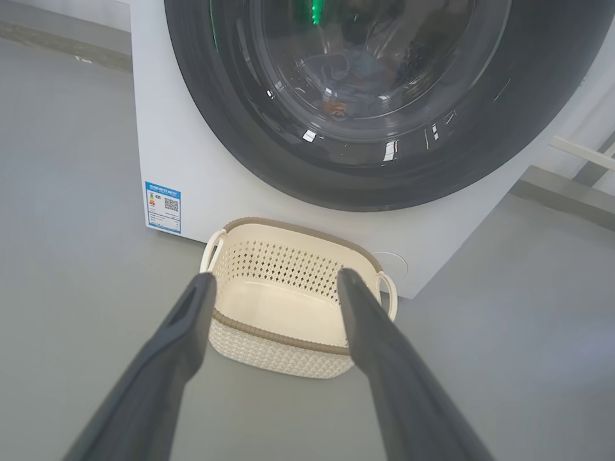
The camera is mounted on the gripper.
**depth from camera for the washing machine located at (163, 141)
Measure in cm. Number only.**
47.0

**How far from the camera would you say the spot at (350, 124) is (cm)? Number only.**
46.5

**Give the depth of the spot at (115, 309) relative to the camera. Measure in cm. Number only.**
47.4

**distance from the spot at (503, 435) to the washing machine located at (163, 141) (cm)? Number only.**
71.7

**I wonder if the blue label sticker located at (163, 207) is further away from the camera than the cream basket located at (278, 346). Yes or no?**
Yes.

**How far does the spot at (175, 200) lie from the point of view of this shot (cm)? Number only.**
54.3

